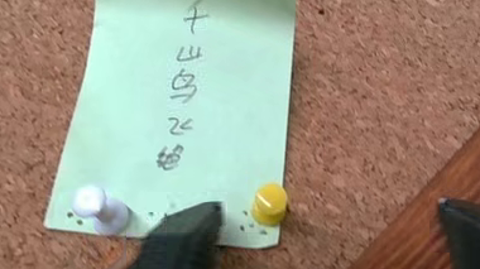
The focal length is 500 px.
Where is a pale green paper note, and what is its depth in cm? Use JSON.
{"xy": [171, 140], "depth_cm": 11.8}
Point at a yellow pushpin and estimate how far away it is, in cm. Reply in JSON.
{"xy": [269, 209], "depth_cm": 10.5}
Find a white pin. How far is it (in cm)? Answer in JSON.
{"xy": [109, 212], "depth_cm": 10.2}
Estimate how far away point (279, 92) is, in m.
0.127
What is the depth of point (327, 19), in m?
0.143
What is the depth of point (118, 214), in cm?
10.5
